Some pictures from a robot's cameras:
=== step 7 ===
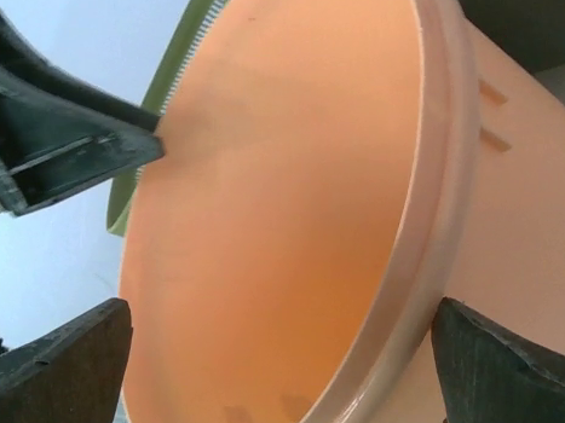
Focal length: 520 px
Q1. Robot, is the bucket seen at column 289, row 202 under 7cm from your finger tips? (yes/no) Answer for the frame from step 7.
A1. No

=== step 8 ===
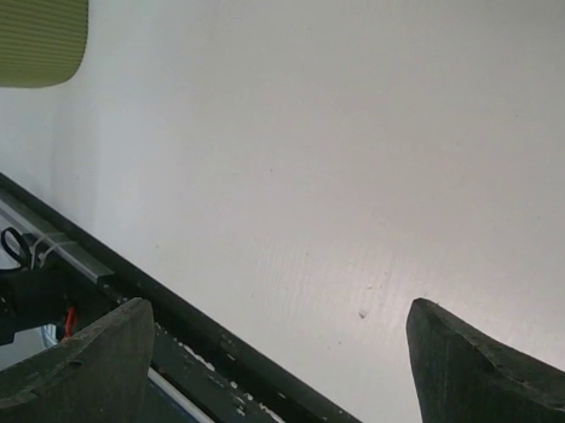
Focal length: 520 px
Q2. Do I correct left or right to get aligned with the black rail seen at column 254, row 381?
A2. Left

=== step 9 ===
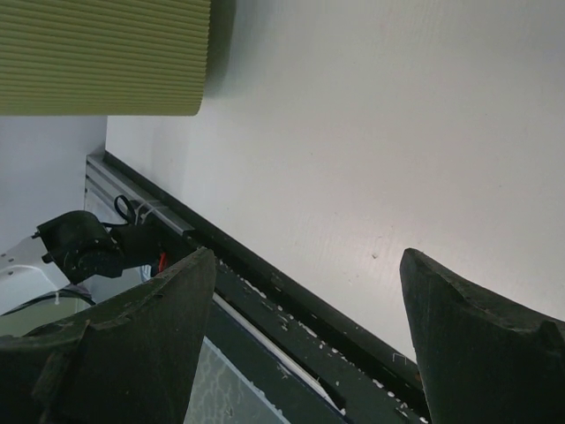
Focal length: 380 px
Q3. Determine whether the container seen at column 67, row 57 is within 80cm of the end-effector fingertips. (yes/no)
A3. Yes

